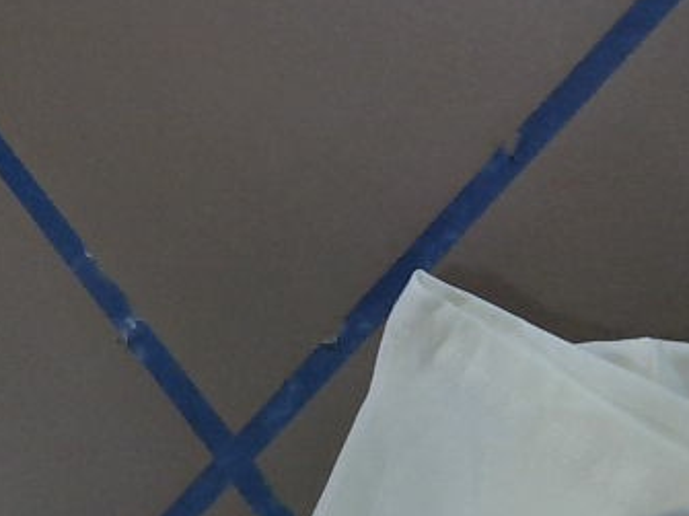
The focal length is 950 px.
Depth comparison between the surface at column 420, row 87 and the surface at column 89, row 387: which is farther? surface at column 89, row 387
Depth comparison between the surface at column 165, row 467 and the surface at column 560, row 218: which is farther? surface at column 165, row 467
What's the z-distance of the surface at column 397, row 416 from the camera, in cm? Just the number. 28.0
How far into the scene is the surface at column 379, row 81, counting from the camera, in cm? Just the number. 30.3
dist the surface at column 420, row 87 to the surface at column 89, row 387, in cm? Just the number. 15.5
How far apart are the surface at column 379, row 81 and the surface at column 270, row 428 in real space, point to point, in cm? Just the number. 11.6
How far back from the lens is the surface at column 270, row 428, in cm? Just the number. 30.6
